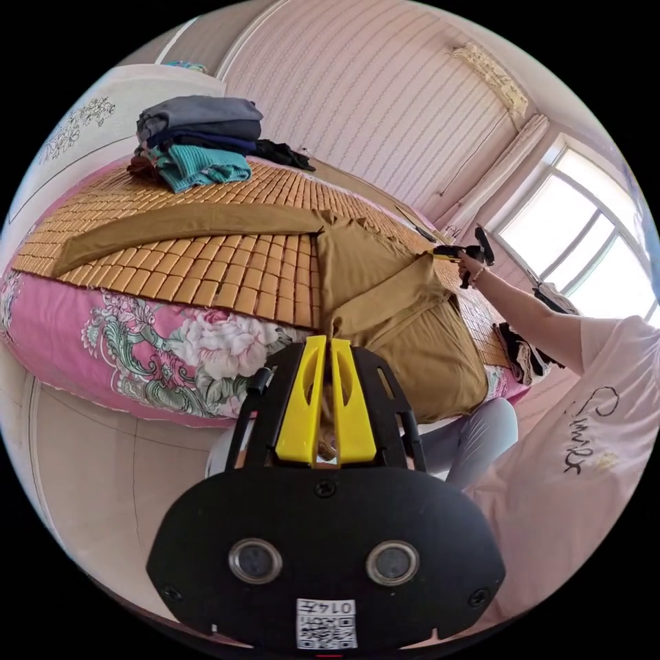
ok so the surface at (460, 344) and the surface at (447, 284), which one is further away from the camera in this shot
The surface at (447, 284)
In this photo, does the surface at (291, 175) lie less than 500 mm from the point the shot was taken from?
No
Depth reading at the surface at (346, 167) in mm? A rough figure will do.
1566 mm
